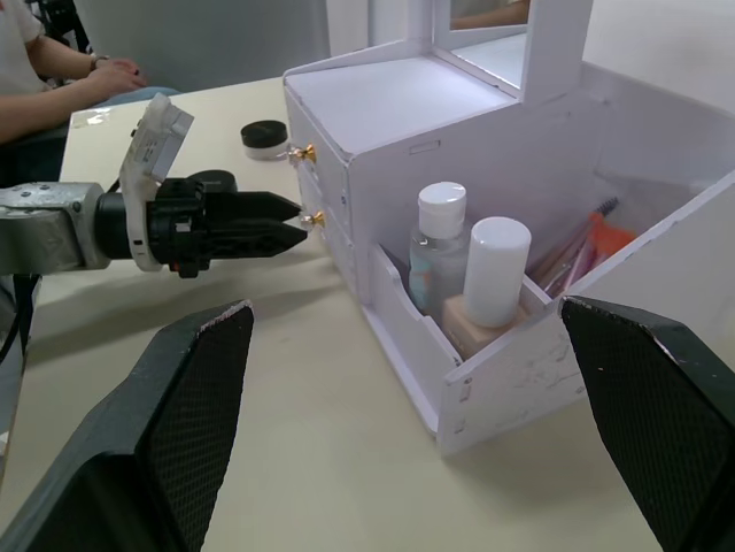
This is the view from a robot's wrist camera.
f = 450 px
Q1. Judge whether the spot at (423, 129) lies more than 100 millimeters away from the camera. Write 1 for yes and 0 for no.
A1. 1

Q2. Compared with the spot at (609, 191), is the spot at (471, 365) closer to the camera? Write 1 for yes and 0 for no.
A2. 1

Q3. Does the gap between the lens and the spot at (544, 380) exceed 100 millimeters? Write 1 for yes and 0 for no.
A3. 1

